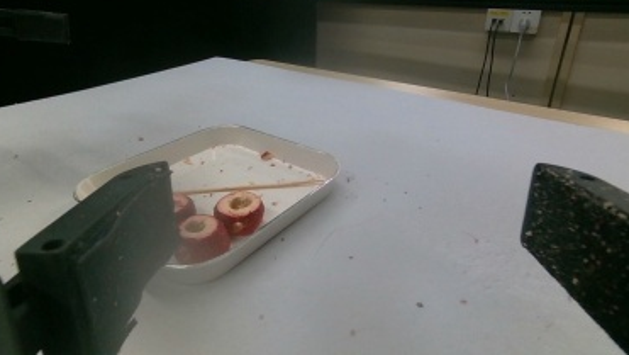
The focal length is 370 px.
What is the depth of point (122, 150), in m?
0.35
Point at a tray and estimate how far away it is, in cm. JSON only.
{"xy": [217, 158], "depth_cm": 32.2}
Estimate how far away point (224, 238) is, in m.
0.21
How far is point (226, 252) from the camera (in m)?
0.21
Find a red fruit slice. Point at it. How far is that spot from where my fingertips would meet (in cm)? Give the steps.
Where the fingertips would meet: pixel (342, 172), depth: about 11.2 cm
Red fruit slice: pixel (239, 206), depth: about 23.0 cm
Ahead = object depth - fingertip depth = 23.0 - 11.2 = 11.8 cm
Right of the fingertips: about -5.5 cm
Down from the fingertips: about 2.8 cm
Distance = sqrt(ahead^2 + right^2 + down^2) = sqrt(11.8^2 + (-5.5)^2 + 2.8^2) = 13.3 cm
